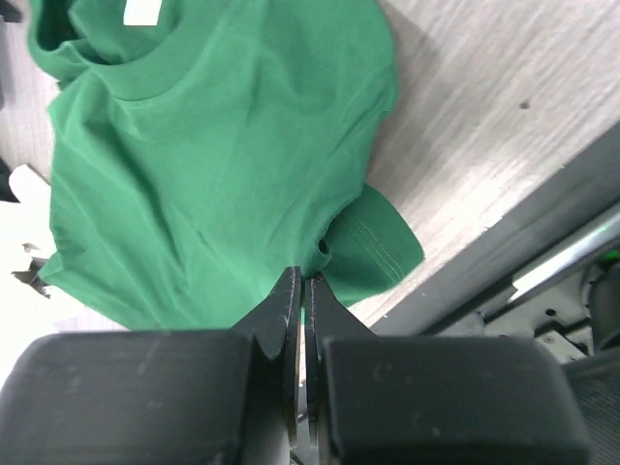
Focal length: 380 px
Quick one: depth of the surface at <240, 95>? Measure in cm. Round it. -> The surface at <240, 95> sits about 26 cm away.
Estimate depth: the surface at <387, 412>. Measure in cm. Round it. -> It's roughly 3 cm from the lens.
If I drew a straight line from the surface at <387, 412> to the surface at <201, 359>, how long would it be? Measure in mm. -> The distance is about 17 mm.
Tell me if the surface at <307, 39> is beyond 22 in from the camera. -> no
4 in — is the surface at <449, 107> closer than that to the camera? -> no
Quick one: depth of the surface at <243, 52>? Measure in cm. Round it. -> Looks like 23 cm.
